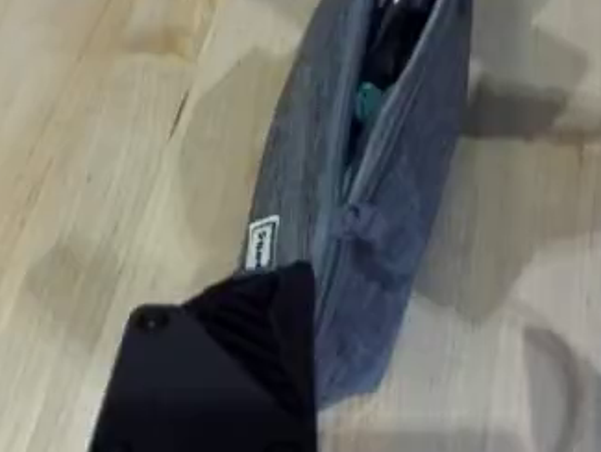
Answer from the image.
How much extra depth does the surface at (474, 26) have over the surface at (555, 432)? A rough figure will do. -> Estimated 0.08 meters.
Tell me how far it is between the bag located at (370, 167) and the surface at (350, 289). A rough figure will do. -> About 0.05 meters apart.
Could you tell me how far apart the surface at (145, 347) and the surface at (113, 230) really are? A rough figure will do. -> 0.22 meters
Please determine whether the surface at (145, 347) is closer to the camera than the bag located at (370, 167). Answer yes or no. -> Yes.
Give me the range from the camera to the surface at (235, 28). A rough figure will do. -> About 0.38 meters.
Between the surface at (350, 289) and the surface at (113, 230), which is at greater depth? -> My answer is the surface at (113, 230).
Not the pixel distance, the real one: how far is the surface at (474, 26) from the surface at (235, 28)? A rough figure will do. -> They're about 0.13 meters apart.
